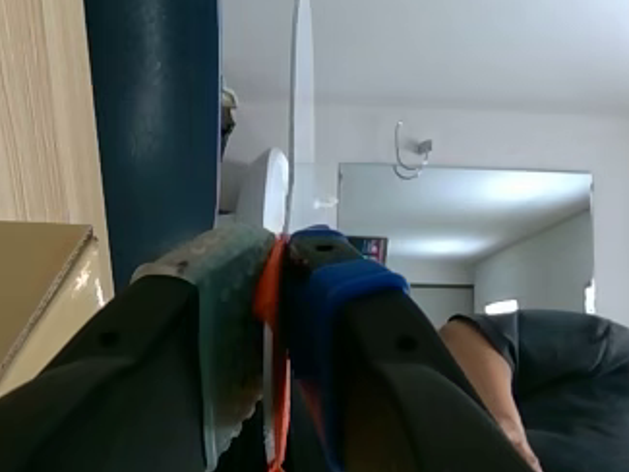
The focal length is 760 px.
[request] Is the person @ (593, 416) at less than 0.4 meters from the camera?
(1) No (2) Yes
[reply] 1
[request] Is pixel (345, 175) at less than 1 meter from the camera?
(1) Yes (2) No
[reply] 2
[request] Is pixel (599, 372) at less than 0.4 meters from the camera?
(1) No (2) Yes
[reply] 1
